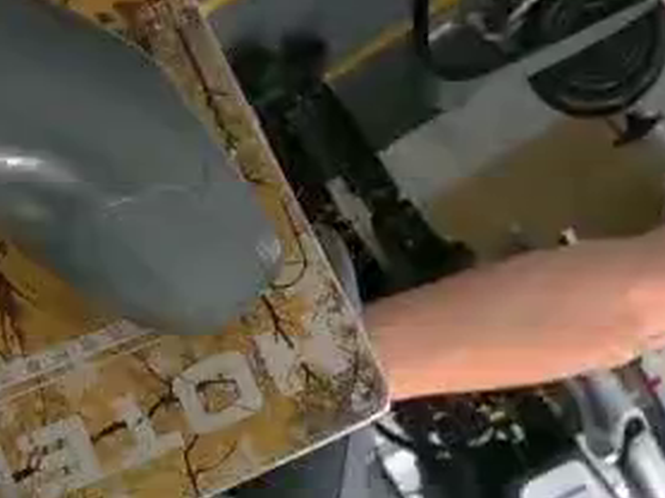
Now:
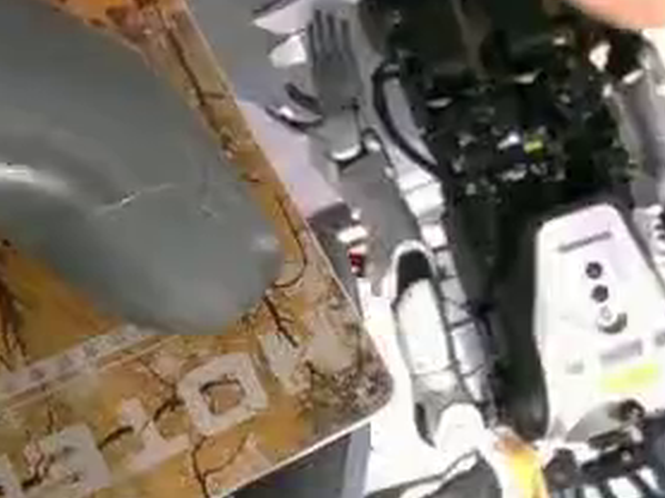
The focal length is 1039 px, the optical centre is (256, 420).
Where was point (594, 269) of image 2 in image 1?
out of view
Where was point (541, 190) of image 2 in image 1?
[513, 453]
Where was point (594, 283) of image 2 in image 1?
out of view
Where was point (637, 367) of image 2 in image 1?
out of view
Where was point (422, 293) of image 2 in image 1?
out of view
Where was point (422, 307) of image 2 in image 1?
out of view
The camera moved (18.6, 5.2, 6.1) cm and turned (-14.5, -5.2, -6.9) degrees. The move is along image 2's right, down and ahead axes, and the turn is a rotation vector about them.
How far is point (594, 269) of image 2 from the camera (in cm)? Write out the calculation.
Match in image 1: out of view, so can't triangulate
Estimated depth ≈ 182.9 cm
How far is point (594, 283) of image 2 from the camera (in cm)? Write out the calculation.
Match in image 1: out of view, so can't triangulate
Estimated depth ≈ 183.0 cm
